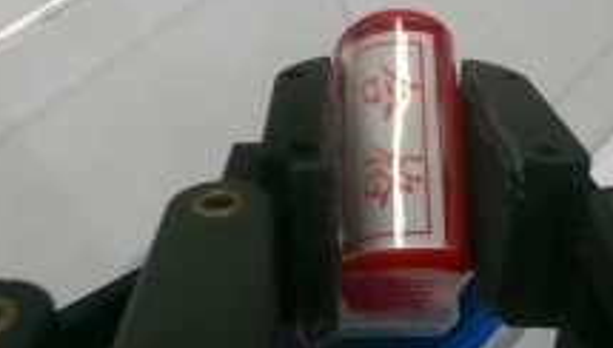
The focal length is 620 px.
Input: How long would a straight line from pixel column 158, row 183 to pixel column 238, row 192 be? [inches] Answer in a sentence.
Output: As the crow flies, pixel column 158, row 183 to pixel column 238, row 192 is 5.9 inches.
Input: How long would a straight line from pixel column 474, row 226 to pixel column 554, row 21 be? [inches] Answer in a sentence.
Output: As the crow flies, pixel column 474, row 226 to pixel column 554, row 21 is 7.1 inches.
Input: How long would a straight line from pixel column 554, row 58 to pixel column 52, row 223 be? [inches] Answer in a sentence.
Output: As the crow flies, pixel column 554, row 58 to pixel column 52, row 223 is 7.8 inches.
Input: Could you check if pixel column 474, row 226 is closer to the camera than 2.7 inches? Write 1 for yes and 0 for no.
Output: 0
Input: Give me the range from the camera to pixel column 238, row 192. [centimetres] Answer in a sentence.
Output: The distance between the lens and pixel column 238, row 192 is 8.3 centimetres.
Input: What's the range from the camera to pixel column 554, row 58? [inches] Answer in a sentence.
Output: In camera coordinates, pixel column 554, row 58 has a depth of 9.4 inches.
